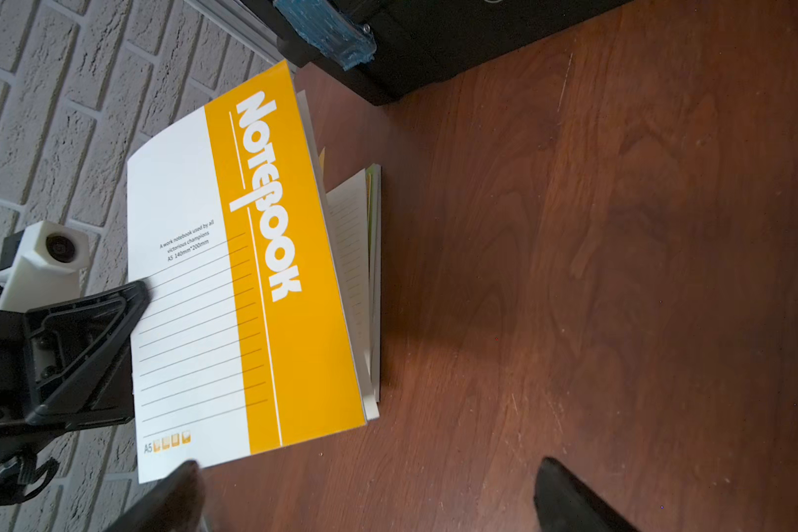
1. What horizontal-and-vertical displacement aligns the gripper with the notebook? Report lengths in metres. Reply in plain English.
Slide 0.068m to the left and 0.019m up.
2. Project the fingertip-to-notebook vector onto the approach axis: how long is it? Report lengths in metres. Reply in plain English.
I'd say 0.115m.
